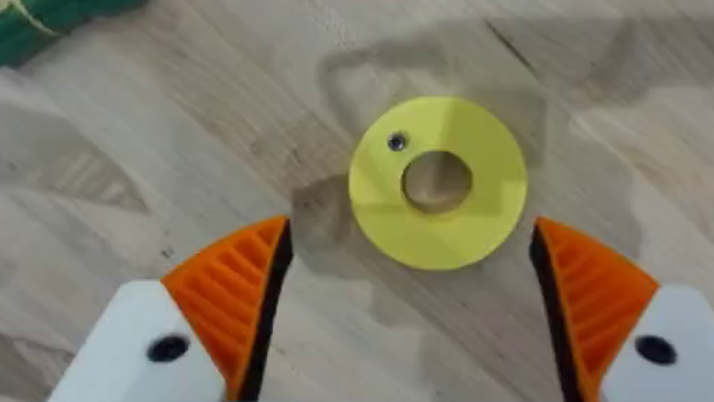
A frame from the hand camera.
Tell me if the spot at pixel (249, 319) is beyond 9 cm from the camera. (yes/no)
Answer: yes
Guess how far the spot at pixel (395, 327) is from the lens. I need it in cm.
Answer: 29.8
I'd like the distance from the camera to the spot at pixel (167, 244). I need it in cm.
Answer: 30.5
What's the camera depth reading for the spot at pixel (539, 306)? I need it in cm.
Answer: 28.2
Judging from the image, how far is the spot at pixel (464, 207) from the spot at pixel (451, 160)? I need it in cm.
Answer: 2.6
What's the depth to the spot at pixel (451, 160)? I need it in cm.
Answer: 26.6
